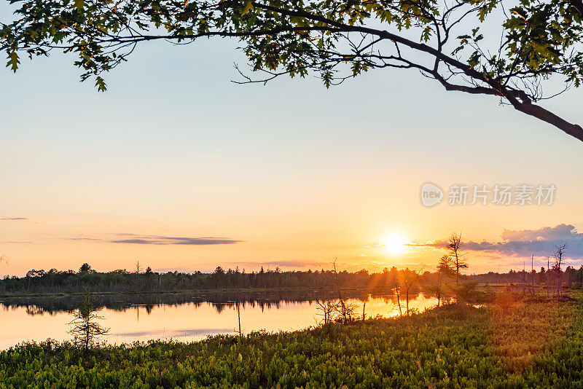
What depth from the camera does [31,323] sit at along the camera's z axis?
5912cm

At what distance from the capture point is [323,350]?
54.1ft

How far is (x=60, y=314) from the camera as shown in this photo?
7288 centimetres

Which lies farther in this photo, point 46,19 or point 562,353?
point 562,353

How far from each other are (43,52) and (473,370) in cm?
1258

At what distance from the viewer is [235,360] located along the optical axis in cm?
1545

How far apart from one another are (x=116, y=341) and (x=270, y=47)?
40.4 meters

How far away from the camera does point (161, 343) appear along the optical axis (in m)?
26.9

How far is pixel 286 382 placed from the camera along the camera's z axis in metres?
11.7

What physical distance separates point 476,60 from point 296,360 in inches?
463

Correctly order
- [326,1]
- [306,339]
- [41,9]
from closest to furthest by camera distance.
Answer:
[41,9], [326,1], [306,339]

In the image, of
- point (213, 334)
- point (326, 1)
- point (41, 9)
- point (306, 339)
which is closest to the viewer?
point (41, 9)

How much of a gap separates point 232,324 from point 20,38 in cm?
5168

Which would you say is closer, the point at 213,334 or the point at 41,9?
the point at 41,9

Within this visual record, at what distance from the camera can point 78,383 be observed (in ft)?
46.8

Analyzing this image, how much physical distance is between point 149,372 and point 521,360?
40.6 feet

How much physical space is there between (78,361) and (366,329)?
1617 cm

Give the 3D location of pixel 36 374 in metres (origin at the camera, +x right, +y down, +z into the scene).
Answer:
(-9.54, 6.73, 15.26)

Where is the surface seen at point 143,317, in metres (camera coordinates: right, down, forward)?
(-23.61, 19.65, 65.19)

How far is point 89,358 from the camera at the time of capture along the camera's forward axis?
2331 centimetres

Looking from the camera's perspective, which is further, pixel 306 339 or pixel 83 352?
pixel 83 352

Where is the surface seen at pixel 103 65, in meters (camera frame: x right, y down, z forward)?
(-2.87, -1.97, 6.24)

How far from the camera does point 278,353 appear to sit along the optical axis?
16.2 m
